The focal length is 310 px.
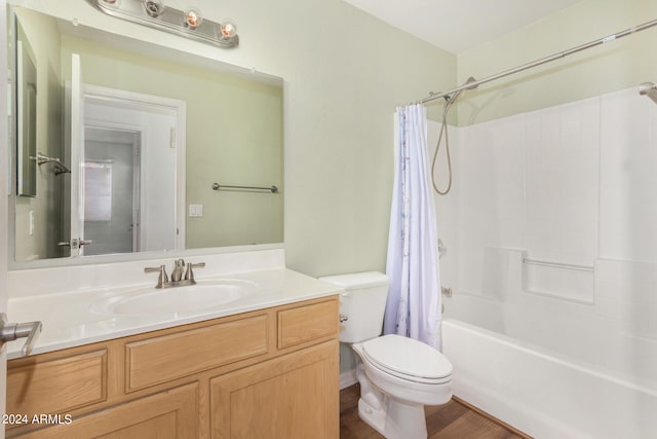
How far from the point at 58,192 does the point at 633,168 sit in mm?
2870

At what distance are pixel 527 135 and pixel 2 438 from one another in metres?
2.83

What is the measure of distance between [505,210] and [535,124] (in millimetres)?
629

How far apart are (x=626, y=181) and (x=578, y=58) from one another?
86 cm

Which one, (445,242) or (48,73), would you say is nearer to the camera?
(48,73)

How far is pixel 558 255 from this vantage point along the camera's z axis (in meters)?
2.10

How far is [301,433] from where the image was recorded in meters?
1.18

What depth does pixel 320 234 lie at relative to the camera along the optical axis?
6.15ft

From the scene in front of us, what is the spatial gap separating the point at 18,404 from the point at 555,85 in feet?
9.83

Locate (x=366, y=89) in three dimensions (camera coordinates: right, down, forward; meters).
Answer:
(0.25, -0.85, 2.06)

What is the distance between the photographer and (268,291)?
1.24 metres

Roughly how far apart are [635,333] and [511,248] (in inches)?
31.5

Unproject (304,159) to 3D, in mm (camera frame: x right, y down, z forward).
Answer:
(-139, -342, 1800)

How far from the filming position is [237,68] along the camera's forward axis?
159 cm

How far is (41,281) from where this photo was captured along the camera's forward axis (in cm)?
113

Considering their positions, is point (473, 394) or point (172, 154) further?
point (473, 394)

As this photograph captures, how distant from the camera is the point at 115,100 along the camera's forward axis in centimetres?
129

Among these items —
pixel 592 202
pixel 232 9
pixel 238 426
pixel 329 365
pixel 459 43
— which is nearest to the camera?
pixel 238 426

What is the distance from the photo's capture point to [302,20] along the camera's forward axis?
1.79 m

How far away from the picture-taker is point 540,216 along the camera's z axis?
219cm

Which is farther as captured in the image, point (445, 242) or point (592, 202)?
point (445, 242)

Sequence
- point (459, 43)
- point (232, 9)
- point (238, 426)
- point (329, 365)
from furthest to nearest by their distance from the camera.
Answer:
point (459, 43)
point (232, 9)
point (329, 365)
point (238, 426)

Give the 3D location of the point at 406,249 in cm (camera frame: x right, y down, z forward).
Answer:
(50, 19, 202)
